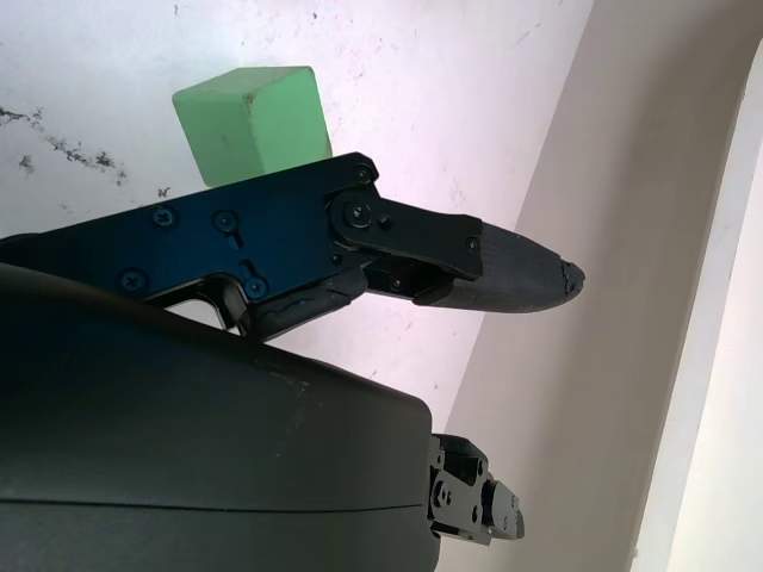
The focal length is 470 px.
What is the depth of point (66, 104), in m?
0.182
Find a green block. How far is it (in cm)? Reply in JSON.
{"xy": [254, 120], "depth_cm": 19.9}
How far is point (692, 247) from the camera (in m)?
0.779
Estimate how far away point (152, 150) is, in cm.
21.5
